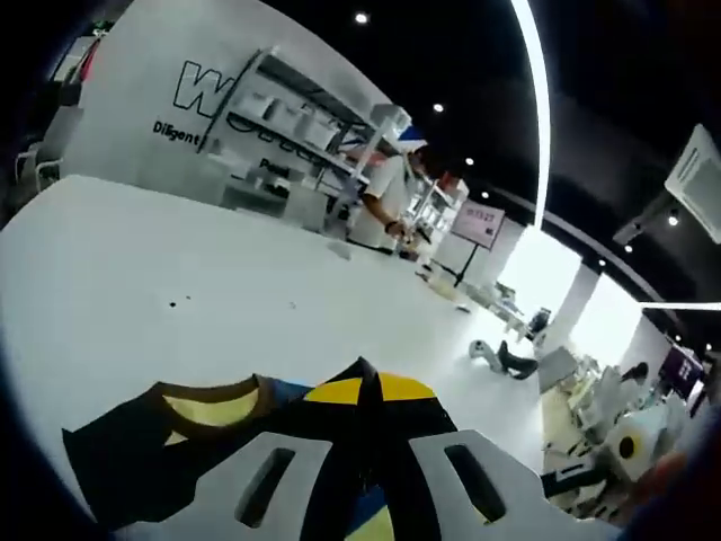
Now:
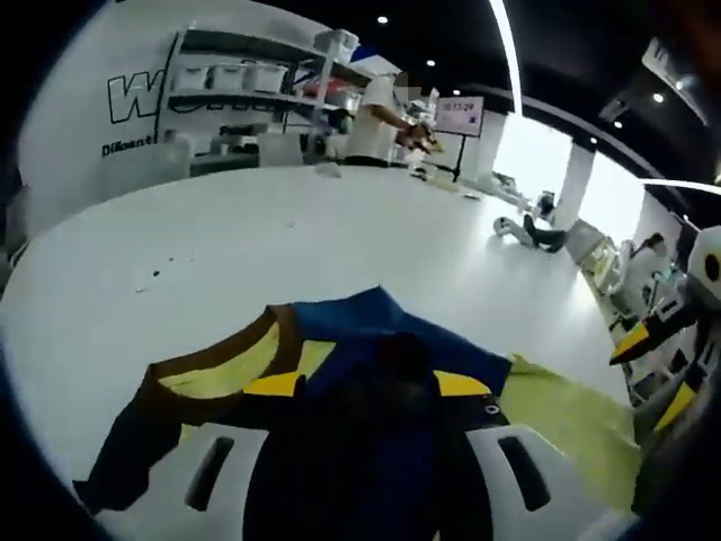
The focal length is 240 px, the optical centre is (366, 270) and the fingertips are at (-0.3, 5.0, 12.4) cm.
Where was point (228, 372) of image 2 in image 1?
[215, 410]
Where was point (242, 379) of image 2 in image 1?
[225, 419]
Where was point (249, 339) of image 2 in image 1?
[235, 394]
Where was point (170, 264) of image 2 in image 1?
[185, 302]
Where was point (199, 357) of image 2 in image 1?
[196, 392]
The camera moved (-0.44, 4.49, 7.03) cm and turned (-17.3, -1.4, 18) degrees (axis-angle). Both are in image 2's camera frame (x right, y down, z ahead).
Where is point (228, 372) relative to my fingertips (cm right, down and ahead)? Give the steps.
Same point in image 1: (215, 410)
Lens distortion: too large to triangulate
Estimated depth ≈ 13.1 cm
Right of the camera ≈ -9.3 cm
Down from the camera ≈ 6.9 cm
Offset = (right, down, depth) − fingertips = (-9.3, 6.9, 13.1) − (-0.3, 5.0, 12.4) = (-9.0, 1.9, 0.7) cm
Would the fingertips close on that exact spot? no
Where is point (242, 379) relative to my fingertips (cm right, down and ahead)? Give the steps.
Same point in image 1: (225, 419)
Lens distortion: too large to triangulate
Estimated depth ≈ 13.1 cm
Right of the camera ≈ -8.2 cm
Down from the camera ≈ 7.2 cm
Offset = (right, down, depth) − fingertips = (-8.2, 7.2, 13.1) − (-0.3, 5.0, 12.4) = (-7.9, 2.2, 0.7) cm
Would the fingertips close on that exact spot? no
